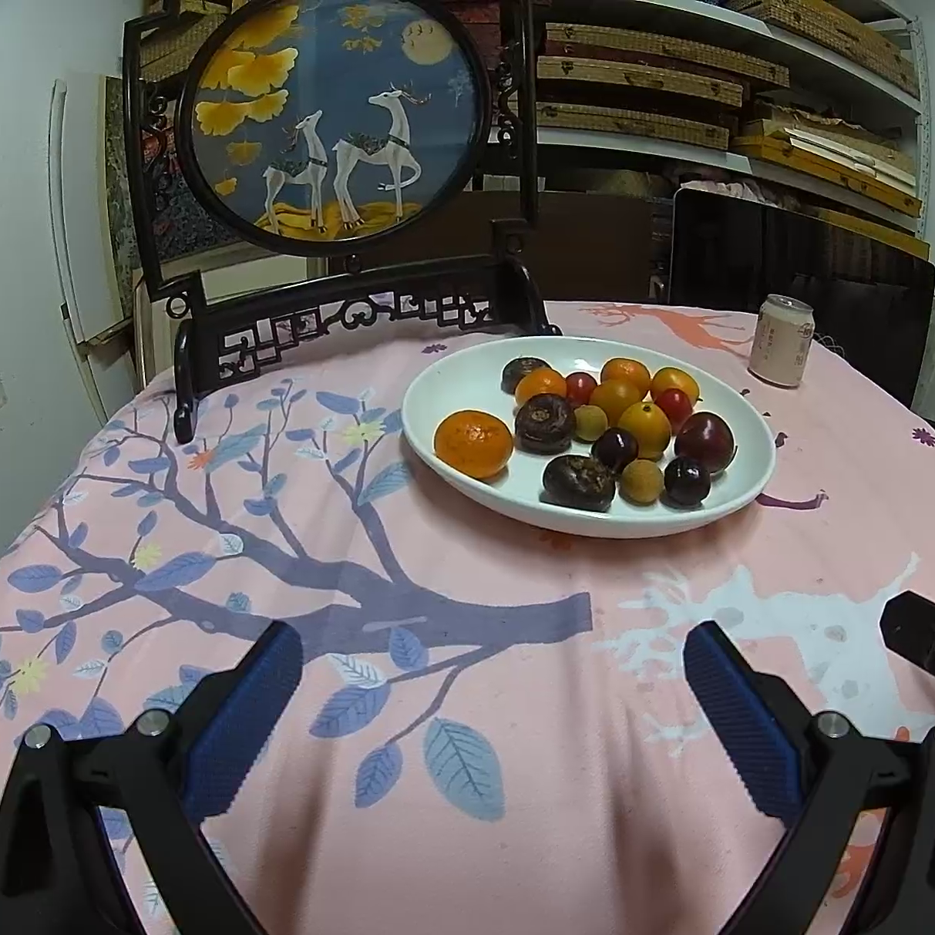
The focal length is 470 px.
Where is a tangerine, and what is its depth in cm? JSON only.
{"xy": [472, 440], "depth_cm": 26.7}
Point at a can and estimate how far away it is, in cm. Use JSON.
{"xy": [784, 325], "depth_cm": 39.5}
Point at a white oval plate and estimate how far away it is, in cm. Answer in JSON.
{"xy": [462, 381], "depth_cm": 36.8}
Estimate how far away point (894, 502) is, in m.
0.270
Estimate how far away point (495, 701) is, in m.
0.179
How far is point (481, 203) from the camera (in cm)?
102.3
